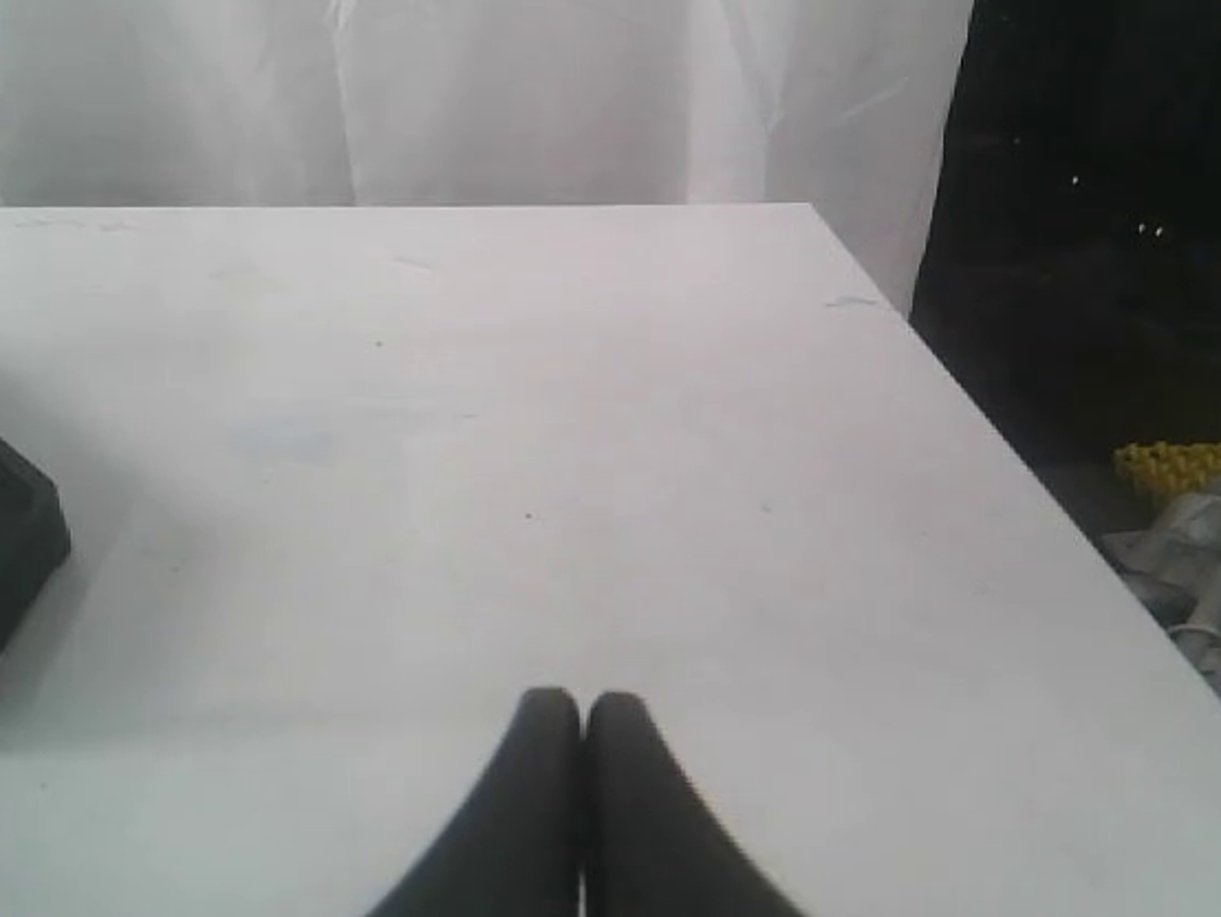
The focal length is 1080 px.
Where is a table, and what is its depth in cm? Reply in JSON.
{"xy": [534, 439], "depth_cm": 47.8}
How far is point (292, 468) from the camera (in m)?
0.457
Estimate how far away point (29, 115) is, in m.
0.703
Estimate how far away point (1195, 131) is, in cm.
139.2
